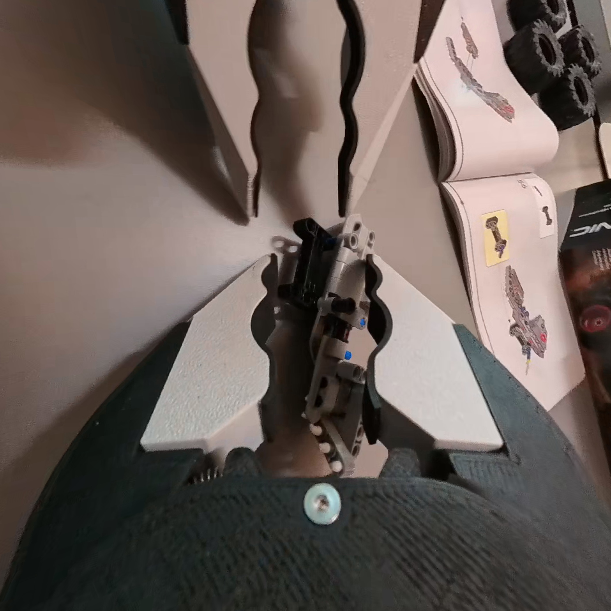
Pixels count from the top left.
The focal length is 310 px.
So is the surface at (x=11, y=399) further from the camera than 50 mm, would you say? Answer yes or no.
yes
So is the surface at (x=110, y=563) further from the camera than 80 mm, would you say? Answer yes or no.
no
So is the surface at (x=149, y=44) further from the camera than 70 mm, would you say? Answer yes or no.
yes
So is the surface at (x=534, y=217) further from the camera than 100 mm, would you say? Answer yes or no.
yes
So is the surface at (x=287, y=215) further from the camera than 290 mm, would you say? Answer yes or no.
no
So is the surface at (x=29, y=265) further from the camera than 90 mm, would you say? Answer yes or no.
yes
